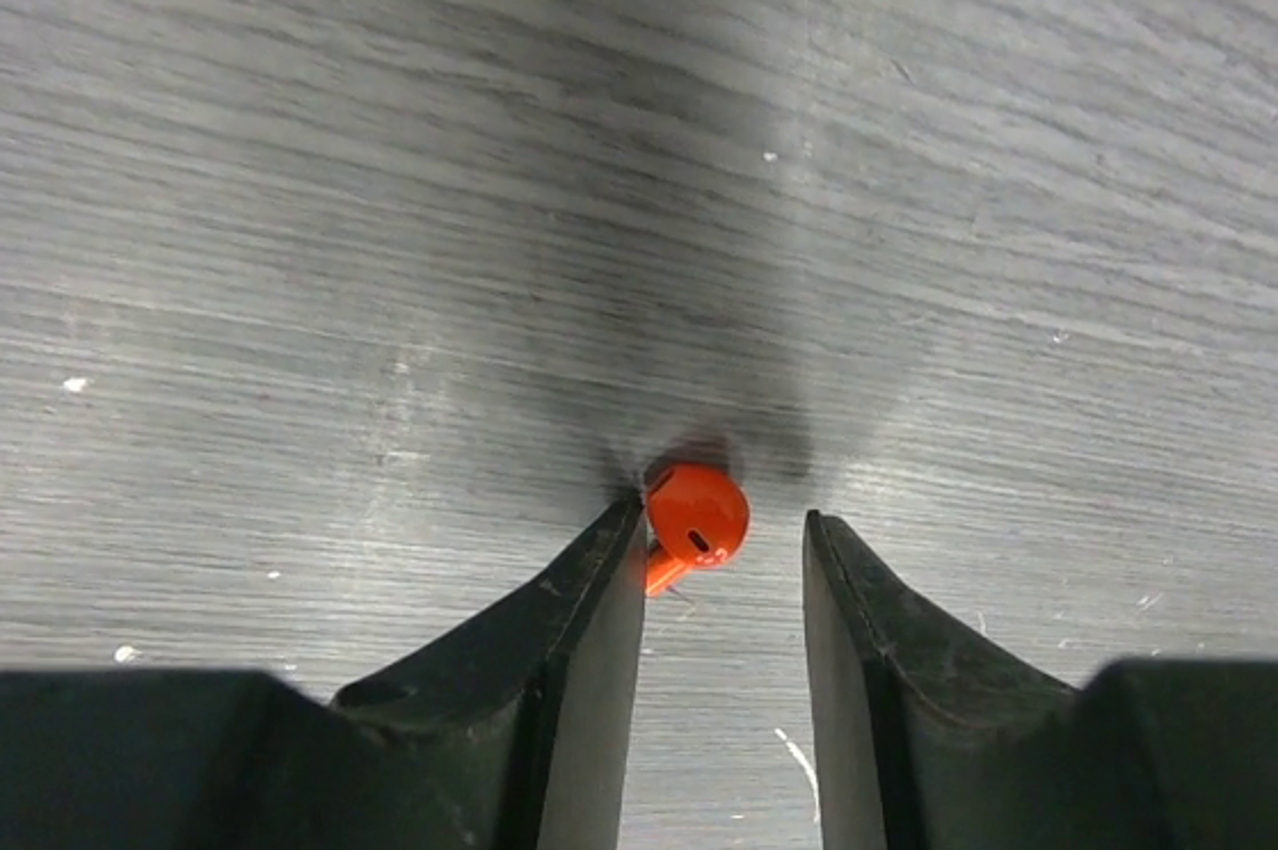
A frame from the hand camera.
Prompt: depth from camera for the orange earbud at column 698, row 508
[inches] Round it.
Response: 6 in.

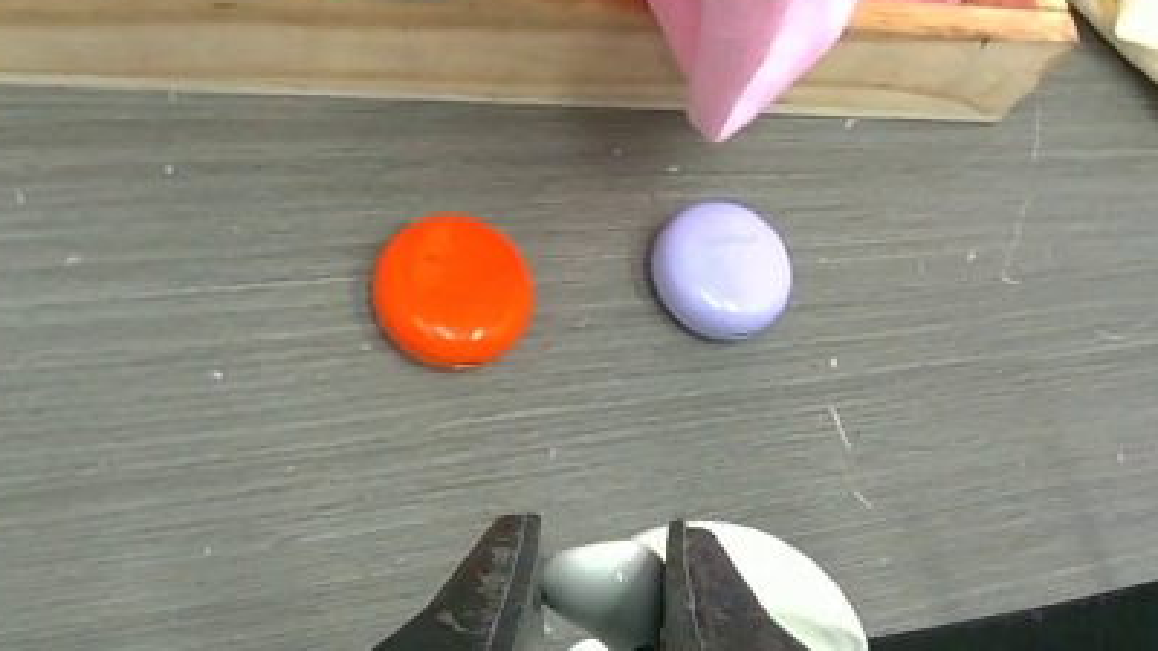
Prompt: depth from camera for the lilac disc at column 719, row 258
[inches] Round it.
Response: 15 in.

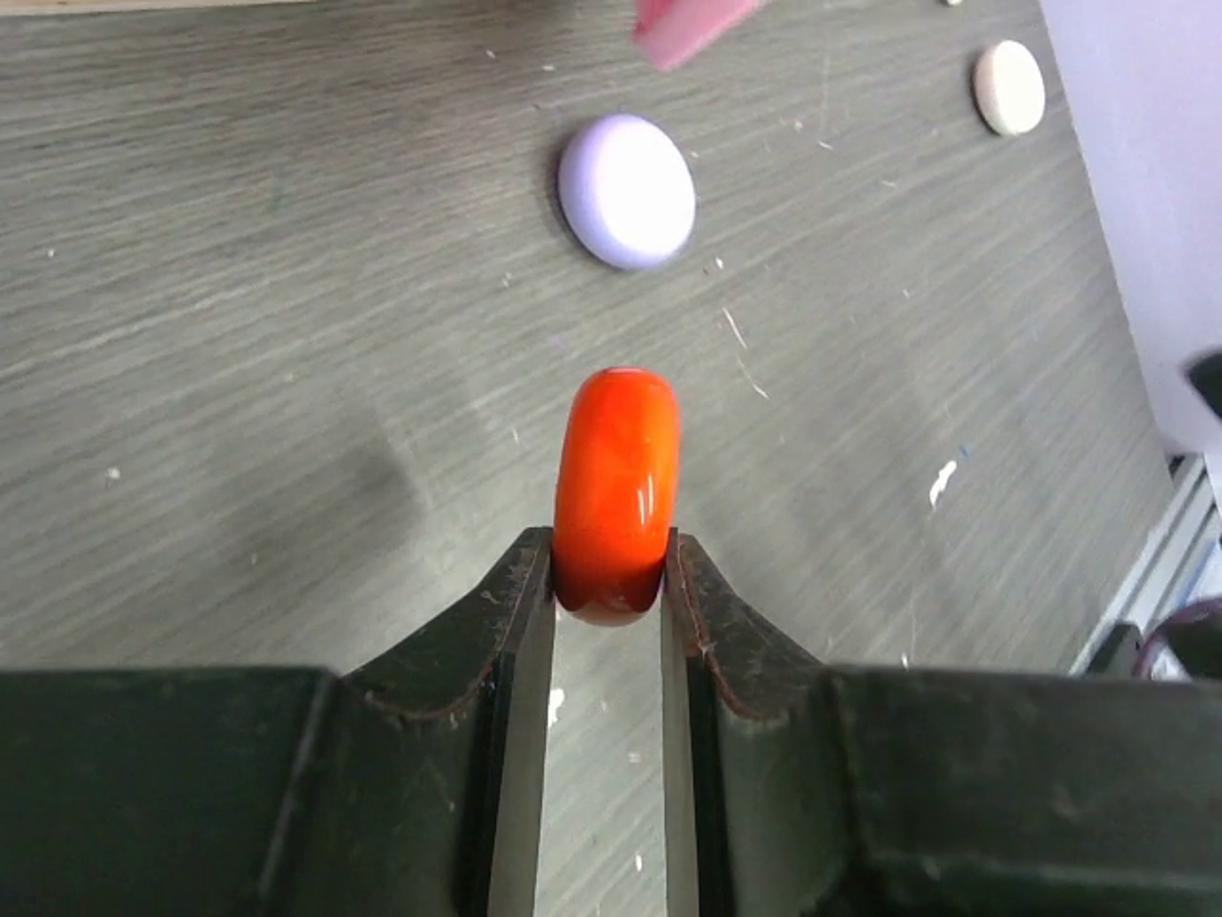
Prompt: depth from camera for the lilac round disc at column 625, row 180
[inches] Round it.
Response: 9 in.

